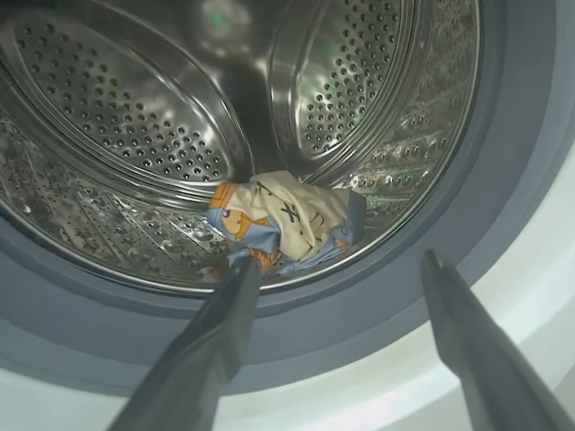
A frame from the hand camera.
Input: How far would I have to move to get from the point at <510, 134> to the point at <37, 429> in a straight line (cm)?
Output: 31.5 centimetres
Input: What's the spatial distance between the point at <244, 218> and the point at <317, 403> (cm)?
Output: 15.4 centimetres
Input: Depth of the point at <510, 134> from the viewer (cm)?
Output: 18.4 centimetres
